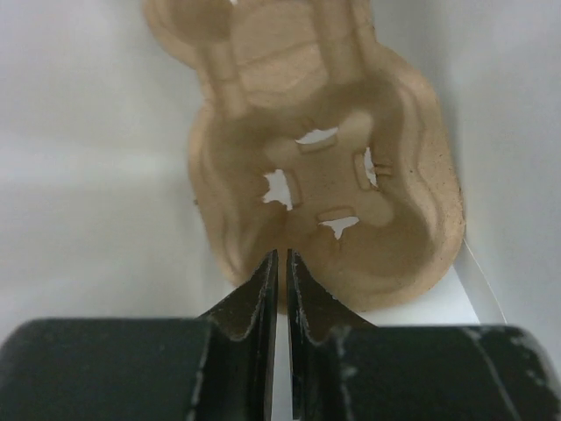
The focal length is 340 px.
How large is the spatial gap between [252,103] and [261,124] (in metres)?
0.010

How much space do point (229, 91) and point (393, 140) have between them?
0.237 feet

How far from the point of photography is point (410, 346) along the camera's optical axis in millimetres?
32

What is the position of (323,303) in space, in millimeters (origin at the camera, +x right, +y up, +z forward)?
(10, -23, 88)

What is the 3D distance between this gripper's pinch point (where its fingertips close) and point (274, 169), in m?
0.041

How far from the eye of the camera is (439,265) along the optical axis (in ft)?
0.462

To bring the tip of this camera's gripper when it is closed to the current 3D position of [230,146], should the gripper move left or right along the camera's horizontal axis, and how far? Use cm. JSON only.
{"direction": "left", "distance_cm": 2.3}

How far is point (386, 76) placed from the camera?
137 mm

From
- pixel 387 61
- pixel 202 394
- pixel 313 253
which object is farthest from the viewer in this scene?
pixel 313 253

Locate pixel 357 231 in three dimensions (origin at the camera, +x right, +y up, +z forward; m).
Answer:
(0.034, -0.009, 0.162)

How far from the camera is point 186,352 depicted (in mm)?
32

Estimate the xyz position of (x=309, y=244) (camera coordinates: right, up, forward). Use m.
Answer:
(0.011, -0.015, 0.160)

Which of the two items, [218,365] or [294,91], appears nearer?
[218,365]

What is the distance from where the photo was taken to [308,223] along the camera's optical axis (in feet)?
0.542

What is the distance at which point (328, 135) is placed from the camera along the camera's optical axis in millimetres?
156

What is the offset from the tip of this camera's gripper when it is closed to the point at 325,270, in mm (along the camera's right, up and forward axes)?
(19, -7, 1)

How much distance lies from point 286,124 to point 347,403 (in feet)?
0.441

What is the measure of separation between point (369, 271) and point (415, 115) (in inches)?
2.65

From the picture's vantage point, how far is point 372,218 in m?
0.160

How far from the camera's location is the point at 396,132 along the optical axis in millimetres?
142

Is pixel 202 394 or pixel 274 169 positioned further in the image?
pixel 274 169

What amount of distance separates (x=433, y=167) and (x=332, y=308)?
86mm

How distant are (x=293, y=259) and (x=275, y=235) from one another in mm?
33

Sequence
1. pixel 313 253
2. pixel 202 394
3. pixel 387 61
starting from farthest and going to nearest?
pixel 313 253 → pixel 387 61 → pixel 202 394

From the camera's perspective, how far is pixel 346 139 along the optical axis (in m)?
0.155

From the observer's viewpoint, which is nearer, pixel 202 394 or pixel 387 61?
pixel 202 394
